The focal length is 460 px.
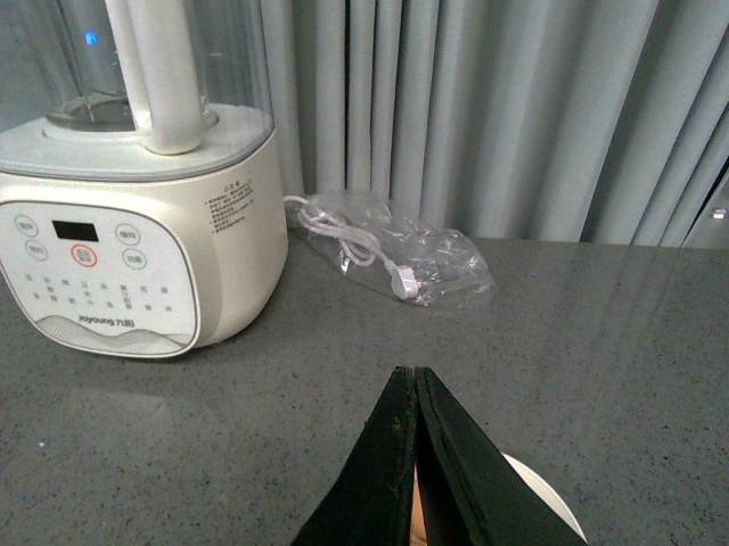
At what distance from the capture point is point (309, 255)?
1.787 ft

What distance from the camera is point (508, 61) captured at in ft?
1.618

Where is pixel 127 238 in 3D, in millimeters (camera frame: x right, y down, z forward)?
(-157, -27, 296)

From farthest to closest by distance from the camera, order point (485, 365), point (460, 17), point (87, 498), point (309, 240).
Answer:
point (309, 240), point (460, 17), point (485, 365), point (87, 498)

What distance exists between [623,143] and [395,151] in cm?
27.9

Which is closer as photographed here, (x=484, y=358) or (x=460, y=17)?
(x=484, y=358)

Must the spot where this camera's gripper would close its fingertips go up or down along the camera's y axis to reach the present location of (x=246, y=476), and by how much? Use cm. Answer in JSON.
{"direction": "down", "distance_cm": 10.8}

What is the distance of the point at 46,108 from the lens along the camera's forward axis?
13.40 inches

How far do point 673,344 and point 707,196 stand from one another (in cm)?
25.8

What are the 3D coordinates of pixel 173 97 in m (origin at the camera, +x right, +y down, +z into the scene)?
(-0.122, -0.115, 0.285)

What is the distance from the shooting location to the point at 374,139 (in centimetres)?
53.7

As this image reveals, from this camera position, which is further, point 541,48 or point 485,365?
point 541,48

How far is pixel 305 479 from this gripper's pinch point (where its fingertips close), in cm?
23.0

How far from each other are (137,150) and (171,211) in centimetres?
5.3

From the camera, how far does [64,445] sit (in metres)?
0.313

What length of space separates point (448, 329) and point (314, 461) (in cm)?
18.5

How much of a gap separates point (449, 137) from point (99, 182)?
1.222 feet

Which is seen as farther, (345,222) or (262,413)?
(345,222)

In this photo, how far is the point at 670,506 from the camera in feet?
0.943

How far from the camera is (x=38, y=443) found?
31.4 cm

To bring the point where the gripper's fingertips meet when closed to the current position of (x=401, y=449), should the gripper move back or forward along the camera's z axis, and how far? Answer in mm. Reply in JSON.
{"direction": "back", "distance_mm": 29}

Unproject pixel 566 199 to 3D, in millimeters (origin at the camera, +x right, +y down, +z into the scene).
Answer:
(258, -102, 580)

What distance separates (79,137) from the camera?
321 millimetres

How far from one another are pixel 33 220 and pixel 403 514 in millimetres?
332

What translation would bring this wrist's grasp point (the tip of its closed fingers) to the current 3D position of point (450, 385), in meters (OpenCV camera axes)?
(0.062, 0.065, 0.271)

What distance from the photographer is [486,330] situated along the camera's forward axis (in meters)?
0.434

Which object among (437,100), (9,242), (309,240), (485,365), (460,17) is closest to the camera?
(9,242)
